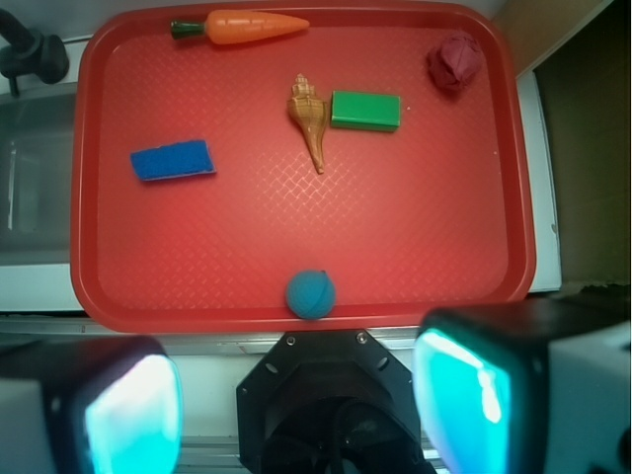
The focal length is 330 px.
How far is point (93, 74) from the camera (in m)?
0.29
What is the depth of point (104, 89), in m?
0.29
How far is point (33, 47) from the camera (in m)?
0.27
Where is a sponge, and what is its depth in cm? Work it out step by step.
Position in the image: (174, 161)
Edge pixels: (132, 166), (210, 156)
Size in pixels = √((210 − 132)² + (166 − 156)²) = 79 px
True size ≈ 6.8 cm
Distance from the camera = focal length × true size / size in pixels = 330 × 6.8 / 79 = 28.4 cm
